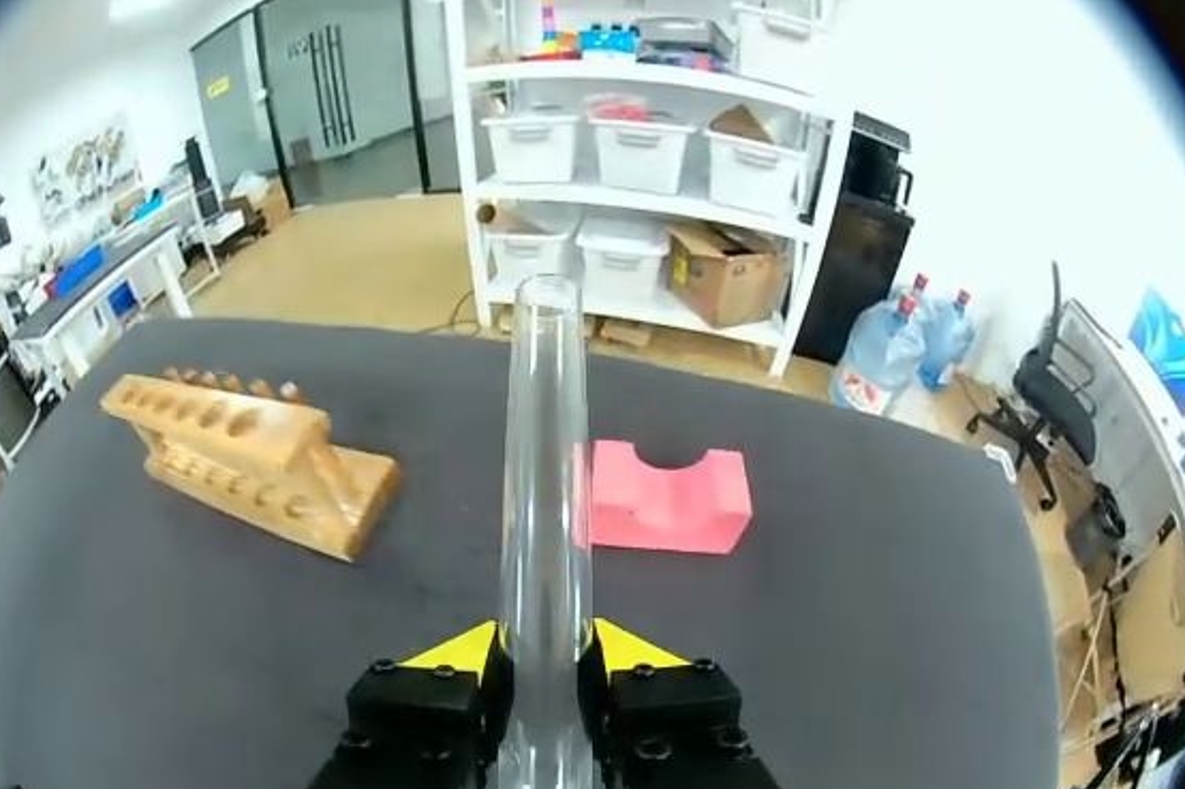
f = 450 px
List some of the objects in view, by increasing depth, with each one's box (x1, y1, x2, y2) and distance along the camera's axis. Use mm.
1. wooden test tube rack: [101, 370, 400, 560]; 169 mm
2. pink foam block: [592, 440, 753, 554]; 222 mm
3. white plastic bin: [706, 130, 804, 216]; 1006 mm
4. white plastic bin: [588, 118, 695, 195]; 1071 mm
5. large water bottle: [830, 291, 926, 415]; 1116 mm
6. white storage shelf: [475, 163, 817, 242]; 1130 mm
7. white plastic bin: [481, 111, 580, 184]; 1133 mm
8. cardboard box: [667, 222, 785, 327]; 1263 mm
9. white plastic bin: [578, 218, 670, 304]; 1351 mm
10. white storage shelf: [488, 267, 785, 349]; 1474 mm
11. white plastic bin: [486, 214, 578, 295]; 1478 mm
12. cardboard box: [257, 177, 293, 231]; 2827 mm

